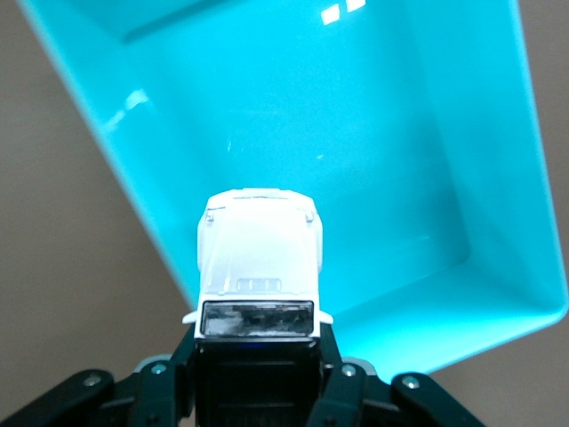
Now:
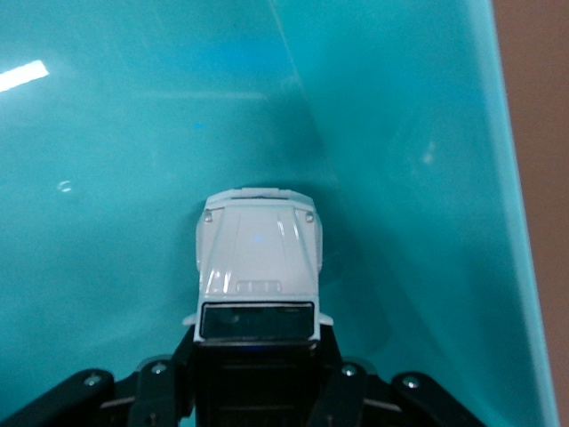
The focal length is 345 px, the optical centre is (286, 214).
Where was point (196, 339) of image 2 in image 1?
on the gripper
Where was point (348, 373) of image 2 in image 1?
on the gripper
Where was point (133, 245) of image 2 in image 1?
[333, 186]
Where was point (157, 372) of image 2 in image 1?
on the gripper
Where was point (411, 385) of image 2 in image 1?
on the gripper
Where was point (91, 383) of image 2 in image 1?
on the gripper
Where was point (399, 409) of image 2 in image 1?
on the gripper
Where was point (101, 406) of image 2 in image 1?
on the gripper
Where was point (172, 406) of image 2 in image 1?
on the gripper
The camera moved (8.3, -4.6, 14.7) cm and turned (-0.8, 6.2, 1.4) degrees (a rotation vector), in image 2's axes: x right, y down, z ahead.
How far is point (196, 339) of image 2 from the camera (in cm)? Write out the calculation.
Match in image 1: it moves with the camera, so can't triangulate
Depth ≈ 11.9 cm
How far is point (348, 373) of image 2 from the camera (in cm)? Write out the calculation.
Match in image 1: it moves with the camera, so can't triangulate
Depth ≈ 11.3 cm
